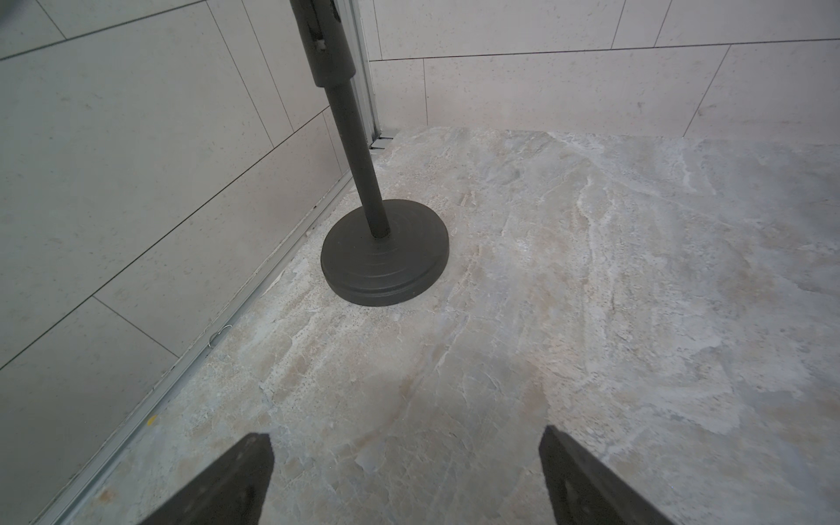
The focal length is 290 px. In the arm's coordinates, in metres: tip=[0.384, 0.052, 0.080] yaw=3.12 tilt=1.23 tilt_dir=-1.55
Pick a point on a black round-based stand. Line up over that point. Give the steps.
Black round-based stand: pixel (386, 245)
Where the gripper would land: (426, 488)
Error right in the image ≈ -0.024 m
Error up in the image ≈ 0.151 m
Image right, in the arm's axes = (cos(yaw), sin(yaw)) = (cos(3.12), sin(3.12)) = (-1.000, 0.022)
Image up, in the arm's axes = (-sin(yaw), cos(yaw)) = (-0.022, -1.000)
Move = error right × image right + error up × image up = -0.024 × (-1.000, 0.022) + 0.151 × (-0.022, -1.000) = (0.021, -0.152) m
Target = tip + move = (0.384, 0.052) + (0.021, -0.152) = (0.405, -0.100) m
Length of the move = √(0.021² + (-0.152)²) = 0.153 m
Already lined up (within 0.02 m)? 0.153 ≥ 0.02, so no
